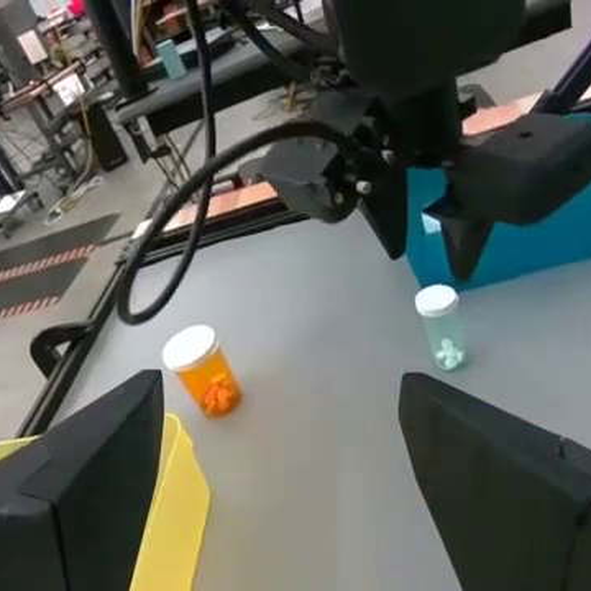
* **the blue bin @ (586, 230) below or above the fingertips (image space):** above
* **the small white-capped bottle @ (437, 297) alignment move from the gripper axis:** right: 127 mm, then down: 67 mm
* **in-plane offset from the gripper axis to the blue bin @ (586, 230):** right: 262 mm, then down: 33 mm
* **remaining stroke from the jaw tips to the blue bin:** 309 mm
